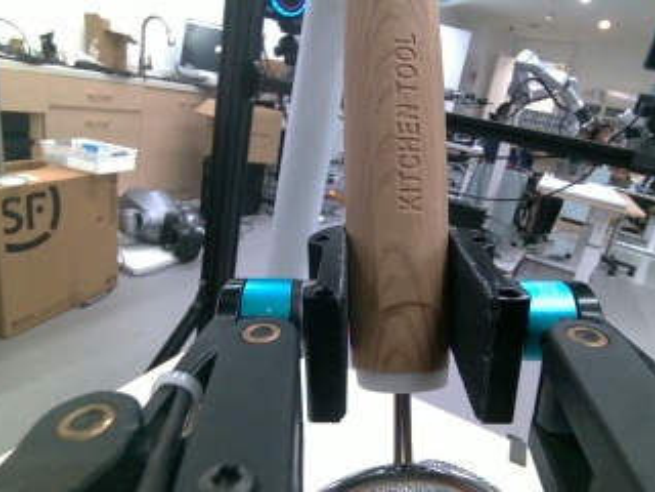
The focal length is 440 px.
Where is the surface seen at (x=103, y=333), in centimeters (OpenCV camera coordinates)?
(-81.6, 31.8, 165.8)

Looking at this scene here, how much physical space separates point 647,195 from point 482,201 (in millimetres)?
1357

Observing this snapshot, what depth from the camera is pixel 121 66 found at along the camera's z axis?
2.859 metres

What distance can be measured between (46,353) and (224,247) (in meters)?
0.723

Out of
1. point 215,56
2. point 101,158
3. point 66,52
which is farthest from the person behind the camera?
point 215,56

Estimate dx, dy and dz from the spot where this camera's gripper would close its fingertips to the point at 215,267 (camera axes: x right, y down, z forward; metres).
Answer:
(-0.349, 0.058, 1.236)

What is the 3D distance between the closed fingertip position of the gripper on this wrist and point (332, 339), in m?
0.039

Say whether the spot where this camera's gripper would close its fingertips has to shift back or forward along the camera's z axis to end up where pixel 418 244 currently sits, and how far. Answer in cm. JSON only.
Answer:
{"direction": "back", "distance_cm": 2.2}

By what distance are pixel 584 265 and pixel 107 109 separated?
9.965ft

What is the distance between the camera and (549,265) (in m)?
3.481

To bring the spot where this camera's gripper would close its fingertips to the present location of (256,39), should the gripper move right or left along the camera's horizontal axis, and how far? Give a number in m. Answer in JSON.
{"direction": "left", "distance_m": 0.198}

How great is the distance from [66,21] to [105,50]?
0.770 feet

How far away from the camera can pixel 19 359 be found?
56.92 inches

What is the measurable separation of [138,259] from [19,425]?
1049 mm

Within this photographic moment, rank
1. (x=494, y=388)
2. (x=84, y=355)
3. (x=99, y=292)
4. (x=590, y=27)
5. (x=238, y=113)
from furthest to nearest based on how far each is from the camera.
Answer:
(x=590, y=27)
(x=99, y=292)
(x=84, y=355)
(x=238, y=113)
(x=494, y=388)

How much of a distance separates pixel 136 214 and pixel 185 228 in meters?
0.246

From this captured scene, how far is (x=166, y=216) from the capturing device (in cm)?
234.3

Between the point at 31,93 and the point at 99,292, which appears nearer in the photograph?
the point at 99,292

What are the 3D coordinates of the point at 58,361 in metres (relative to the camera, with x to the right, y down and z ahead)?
(-0.865, 0.373, 1.468)

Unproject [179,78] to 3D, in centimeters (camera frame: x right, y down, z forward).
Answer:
(-105.0, -118.6, 319.5)

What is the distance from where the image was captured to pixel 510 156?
134.03 inches

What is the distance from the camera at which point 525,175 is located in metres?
3.384

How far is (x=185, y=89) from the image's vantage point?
296.1 cm

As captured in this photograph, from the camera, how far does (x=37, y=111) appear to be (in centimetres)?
224.9

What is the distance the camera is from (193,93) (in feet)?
9.943

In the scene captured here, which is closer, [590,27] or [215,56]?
[215,56]

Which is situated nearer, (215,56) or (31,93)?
(31,93)
